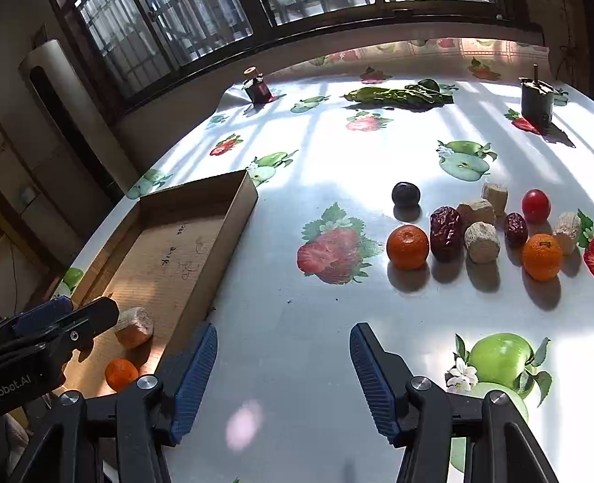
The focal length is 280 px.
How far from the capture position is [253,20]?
1.131m

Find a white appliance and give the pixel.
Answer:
(66, 89)

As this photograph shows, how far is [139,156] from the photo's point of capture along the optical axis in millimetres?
1841

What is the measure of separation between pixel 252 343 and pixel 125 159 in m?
2.072

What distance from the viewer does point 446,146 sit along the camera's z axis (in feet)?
0.964

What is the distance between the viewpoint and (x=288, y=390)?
16.5 centimetres

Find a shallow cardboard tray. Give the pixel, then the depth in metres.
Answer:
(240, 211), 0.288 metres

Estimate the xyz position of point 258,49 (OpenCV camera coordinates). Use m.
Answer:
(-0.174, -0.951, 1.144)

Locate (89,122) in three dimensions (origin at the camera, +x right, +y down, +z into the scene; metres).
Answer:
(-1.384, -0.834, 1.394)

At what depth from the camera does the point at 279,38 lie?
3.728ft

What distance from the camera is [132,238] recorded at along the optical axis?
1.190 feet

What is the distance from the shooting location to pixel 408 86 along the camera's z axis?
39.7cm

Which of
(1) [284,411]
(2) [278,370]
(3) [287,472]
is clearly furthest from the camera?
(2) [278,370]

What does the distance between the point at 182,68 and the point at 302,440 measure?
1889mm

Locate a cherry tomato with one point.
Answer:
(535, 205)

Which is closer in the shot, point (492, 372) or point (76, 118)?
point (492, 372)

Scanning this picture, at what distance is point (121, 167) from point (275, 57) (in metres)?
1.323

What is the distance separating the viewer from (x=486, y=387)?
0.123 meters

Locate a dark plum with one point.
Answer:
(405, 193)

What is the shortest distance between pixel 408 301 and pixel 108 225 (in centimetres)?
46.6

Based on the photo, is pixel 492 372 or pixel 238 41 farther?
pixel 238 41

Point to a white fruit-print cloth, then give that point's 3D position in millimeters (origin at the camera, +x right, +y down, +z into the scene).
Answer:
(309, 327), at (9, 61, 194)

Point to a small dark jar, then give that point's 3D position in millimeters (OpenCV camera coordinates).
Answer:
(257, 89), at (-95, -387, 634)
